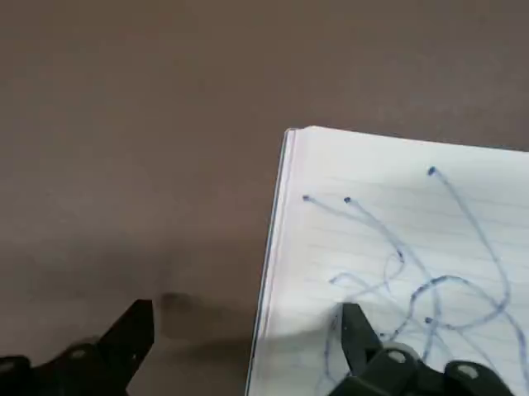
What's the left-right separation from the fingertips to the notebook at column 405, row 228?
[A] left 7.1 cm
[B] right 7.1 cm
[B] right 7.1 cm
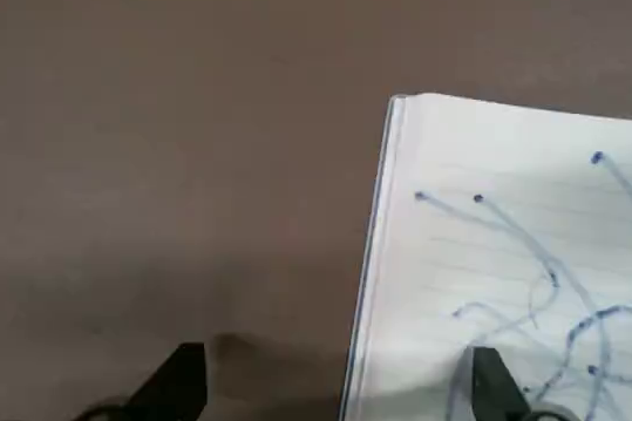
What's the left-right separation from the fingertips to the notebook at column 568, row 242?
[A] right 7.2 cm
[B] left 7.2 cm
[A] right 7.2 cm
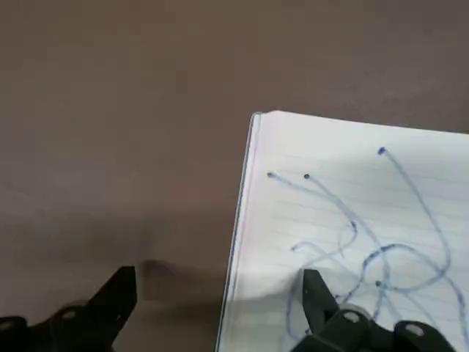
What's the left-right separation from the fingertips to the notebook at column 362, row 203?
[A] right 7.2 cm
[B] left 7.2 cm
[A] right 7.2 cm
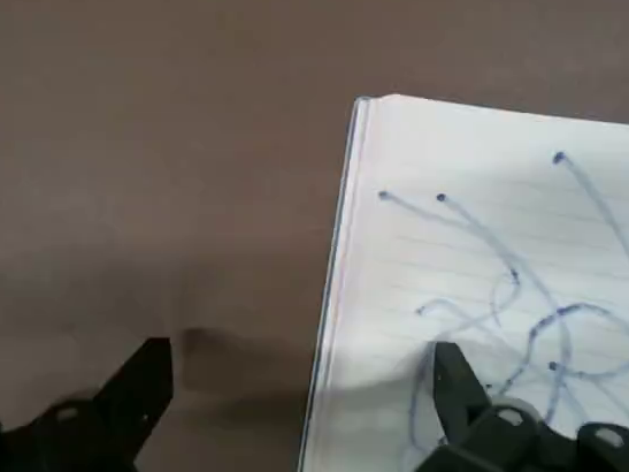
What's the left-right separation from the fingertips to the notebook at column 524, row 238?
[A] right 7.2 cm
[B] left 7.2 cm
[A] right 7.2 cm
